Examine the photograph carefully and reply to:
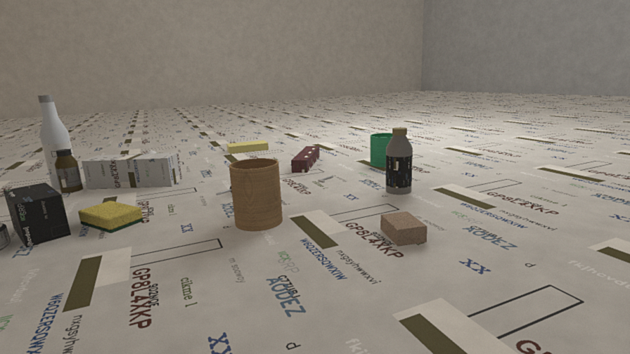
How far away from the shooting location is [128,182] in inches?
35.78

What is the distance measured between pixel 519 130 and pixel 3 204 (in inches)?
65.81

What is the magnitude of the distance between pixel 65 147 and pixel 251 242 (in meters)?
0.646

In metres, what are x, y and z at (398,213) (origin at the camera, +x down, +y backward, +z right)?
(0.060, -0.600, 0.135)

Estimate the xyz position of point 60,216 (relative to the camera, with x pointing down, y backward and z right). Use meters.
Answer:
(0.067, -0.625, -0.431)

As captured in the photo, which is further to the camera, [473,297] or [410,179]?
[410,179]

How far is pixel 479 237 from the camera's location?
56.3 cm

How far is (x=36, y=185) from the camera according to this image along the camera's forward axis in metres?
0.682

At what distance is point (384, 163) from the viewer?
1003 mm

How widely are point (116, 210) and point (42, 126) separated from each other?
1.357 feet

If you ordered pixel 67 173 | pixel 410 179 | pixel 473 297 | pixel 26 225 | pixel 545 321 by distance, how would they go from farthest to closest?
pixel 67 173
pixel 410 179
pixel 26 225
pixel 473 297
pixel 545 321

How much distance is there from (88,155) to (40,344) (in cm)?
116.2

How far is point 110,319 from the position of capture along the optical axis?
40.6 centimetres

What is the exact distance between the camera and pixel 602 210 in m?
0.647

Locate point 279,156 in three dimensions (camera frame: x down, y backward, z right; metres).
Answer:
(-0.068, -1.205, -0.116)

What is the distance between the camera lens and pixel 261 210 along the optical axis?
2.018ft

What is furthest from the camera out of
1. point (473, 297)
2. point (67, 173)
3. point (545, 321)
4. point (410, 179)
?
point (67, 173)

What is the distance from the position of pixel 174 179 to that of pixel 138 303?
530 mm

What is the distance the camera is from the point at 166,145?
59.59 inches

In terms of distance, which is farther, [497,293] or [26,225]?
[26,225]

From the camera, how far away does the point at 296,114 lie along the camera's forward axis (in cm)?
252.1

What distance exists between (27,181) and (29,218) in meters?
0.545

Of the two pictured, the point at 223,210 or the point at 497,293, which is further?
the point at 223,210
